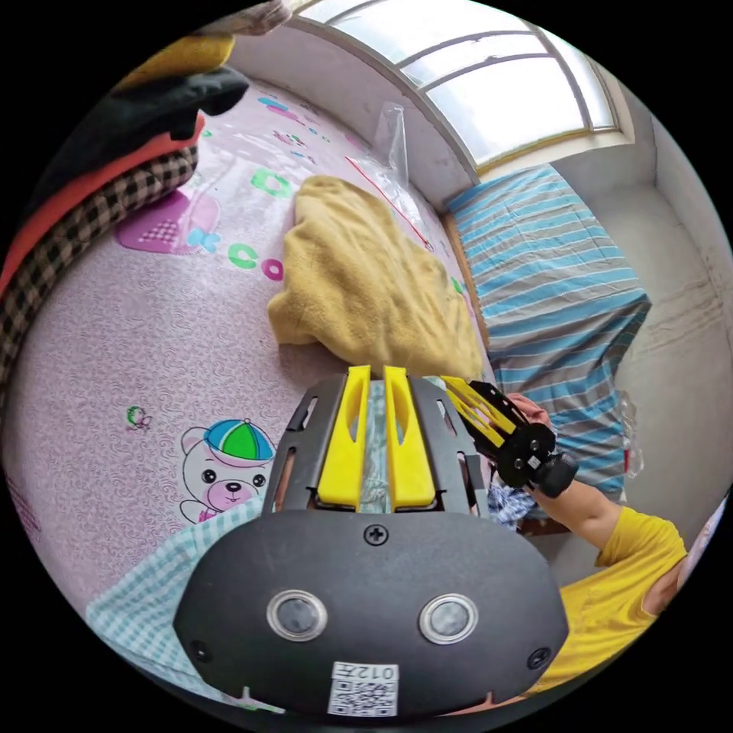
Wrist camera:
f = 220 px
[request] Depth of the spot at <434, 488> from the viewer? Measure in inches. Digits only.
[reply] 2.5
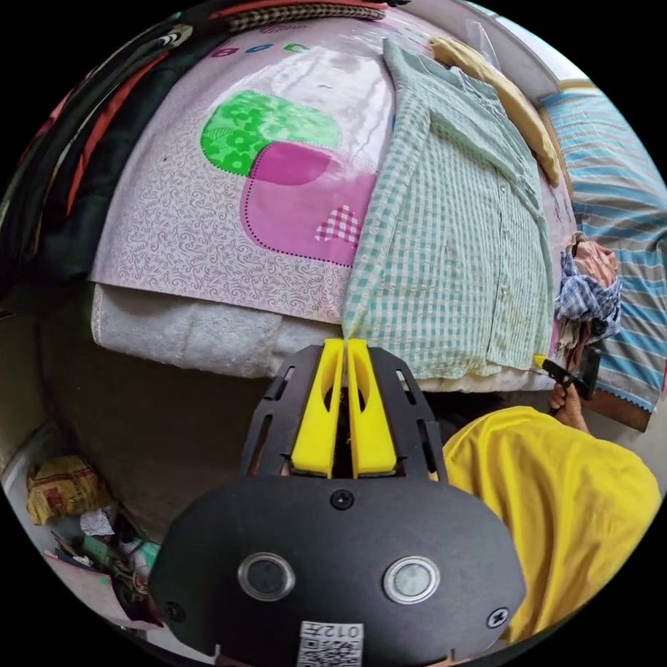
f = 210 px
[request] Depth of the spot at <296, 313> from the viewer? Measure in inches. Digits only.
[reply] 6.7
